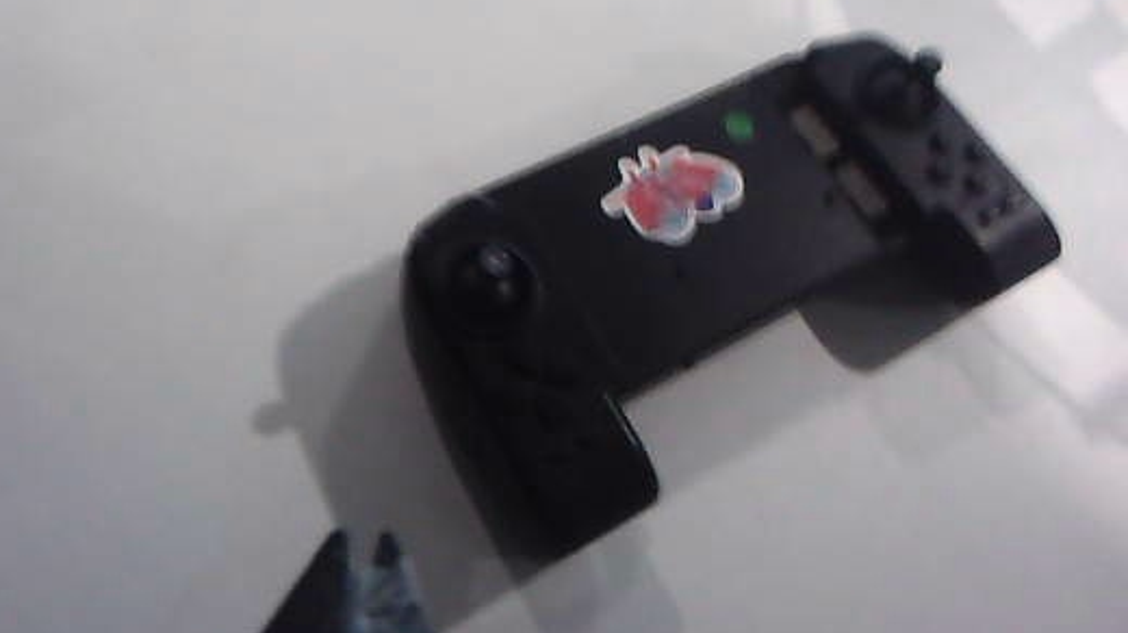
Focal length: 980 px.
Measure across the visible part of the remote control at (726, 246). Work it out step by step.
Actual size ≈ 21.6 cm
Edges: (440, 421), (956, 107)
Size in the image = √((956 - 440)² + (421 - 107)²) = 604 px
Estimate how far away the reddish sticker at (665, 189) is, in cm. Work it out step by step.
Actual size ≈ 3.8 cm
Edges: (618, 169), (721, 214)
Size in the image = √((721 - 618)² + (214 - 169)²) = 112 px
Depth = focal length × actual size / size in the image = 980 × 3.8 / 112 = 33.2 cm
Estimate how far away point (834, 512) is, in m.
0.32
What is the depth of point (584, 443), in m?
0.28
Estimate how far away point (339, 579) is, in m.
0.09
